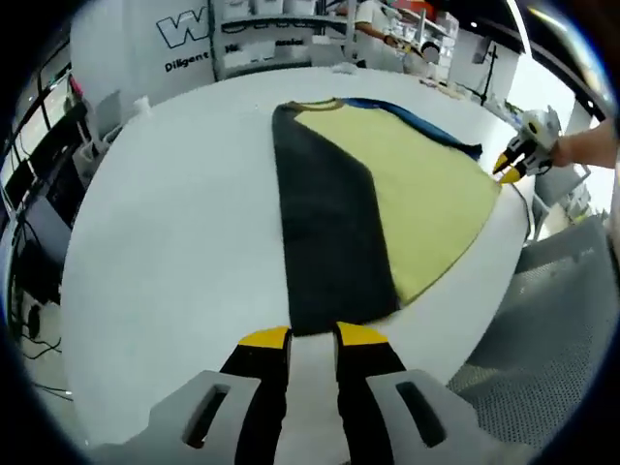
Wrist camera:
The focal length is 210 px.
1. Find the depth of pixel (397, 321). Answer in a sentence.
The distance between the lens and pixel (397, 321) is 15.4 centimetres.
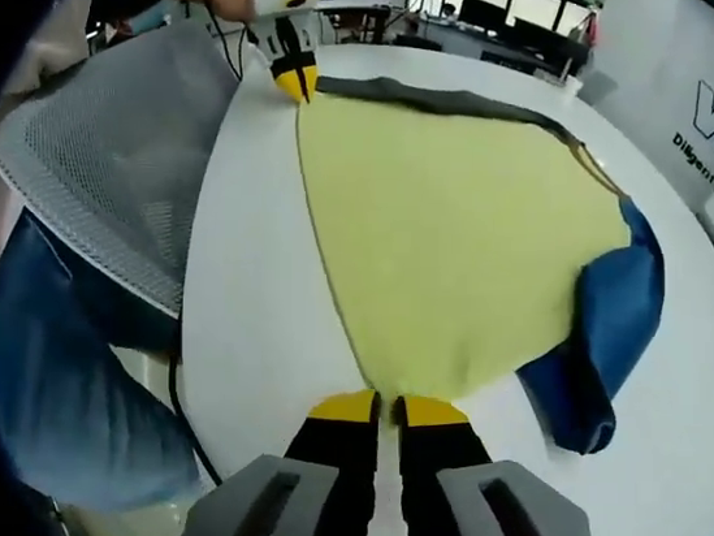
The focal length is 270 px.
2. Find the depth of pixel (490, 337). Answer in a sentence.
The distance between the lens and pixel (490, 337) is 13.8 centimetres.
